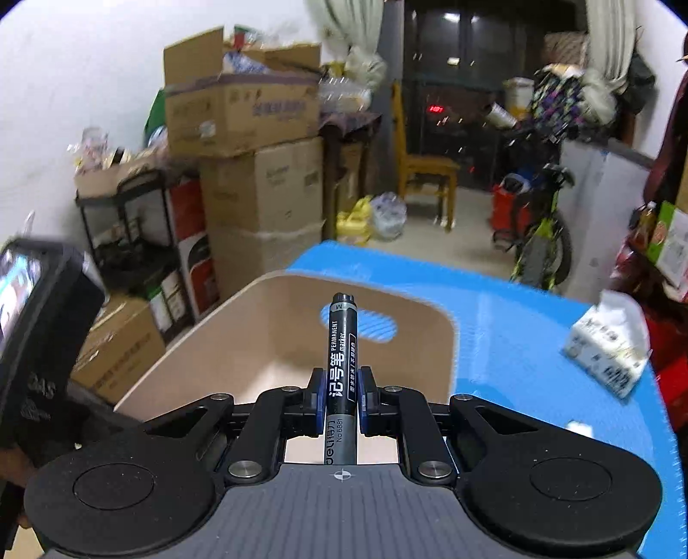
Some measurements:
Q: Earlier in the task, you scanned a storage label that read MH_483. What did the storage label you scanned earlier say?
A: The storage label said MH_483.
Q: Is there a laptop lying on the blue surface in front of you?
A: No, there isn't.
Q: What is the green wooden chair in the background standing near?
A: The chair is yellowish-brown, not green; it's near the dark glass door.
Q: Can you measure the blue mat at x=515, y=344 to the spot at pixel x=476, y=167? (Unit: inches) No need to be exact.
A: 114
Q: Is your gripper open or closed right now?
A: It is closed around a marker pen.
